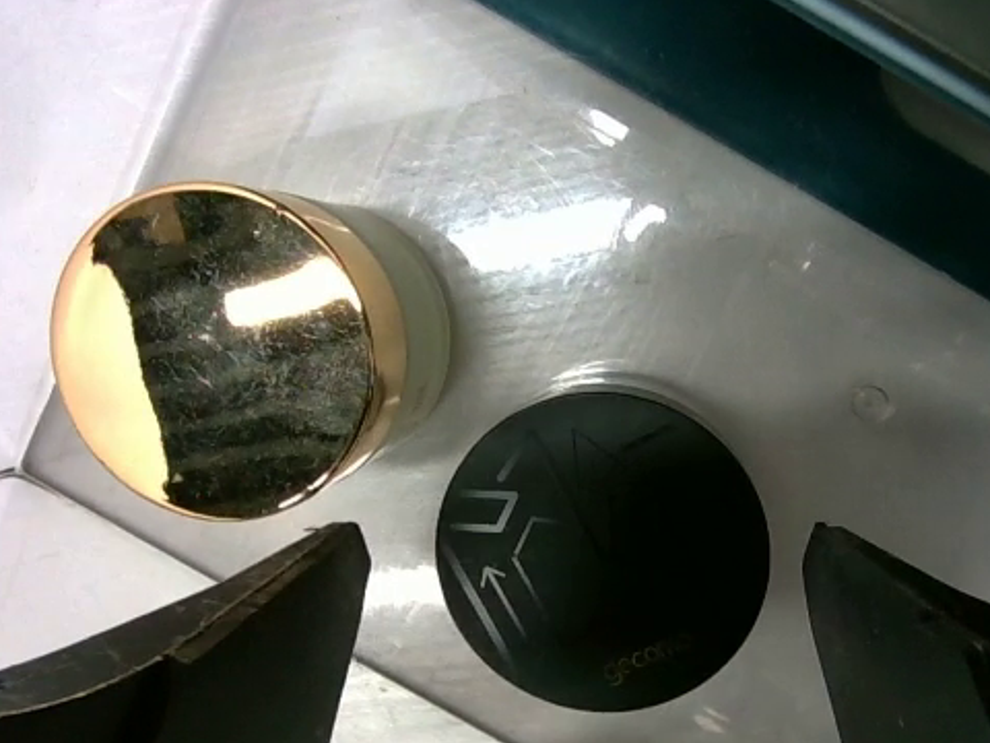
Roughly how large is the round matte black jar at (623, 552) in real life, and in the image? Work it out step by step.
True span ≈ 6.1 cm
Edge pixels: (436, 552), (768, 552)
Apparent span = 768 − 436 = 332 px
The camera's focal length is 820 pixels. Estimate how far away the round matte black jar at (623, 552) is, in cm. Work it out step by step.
Depth = focal length × true span ÷ apparent span = 820 × 6.1 ÷ 332 = 15.1 cm
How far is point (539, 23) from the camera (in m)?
0.17
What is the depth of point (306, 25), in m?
0.17
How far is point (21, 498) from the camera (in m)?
0.19
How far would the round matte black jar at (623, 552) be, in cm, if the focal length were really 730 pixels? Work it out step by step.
Depth = focal length × true span ÷ apparent span = 730 × 6.1 ÷ 332 = 13.4 cm
